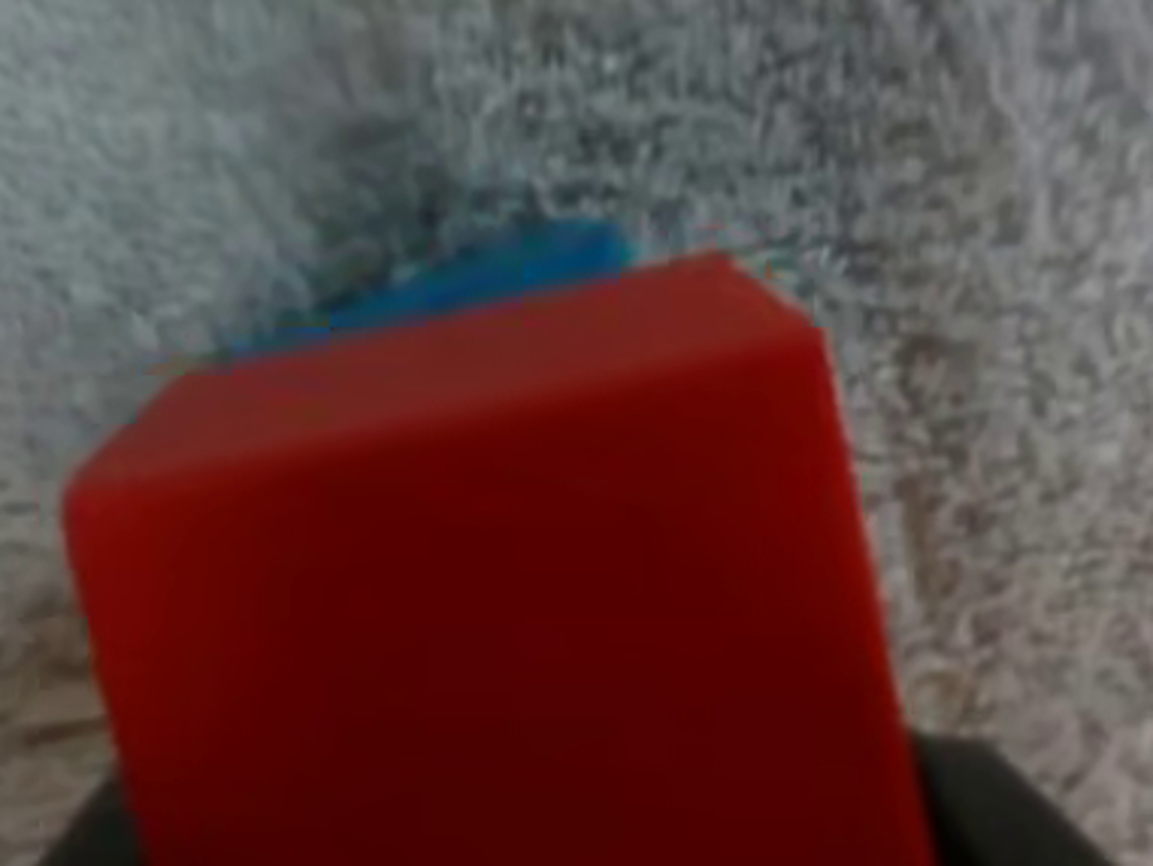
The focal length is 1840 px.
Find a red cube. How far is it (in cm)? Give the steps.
Location: (503, 640)
Edge pixels: (123, 771), (882, 612)
Span in pixels = √((882 − 123)² + (771 − 612)²) = 775 px
Real span ≈ 3.7 cm
Depth = focal length × real span ÷ span in pixels = 1840 × 3.7 ÷ 775 = 8.8 cm
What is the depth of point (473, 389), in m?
0.089
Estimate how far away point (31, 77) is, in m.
0.147
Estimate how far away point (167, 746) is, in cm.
8.7
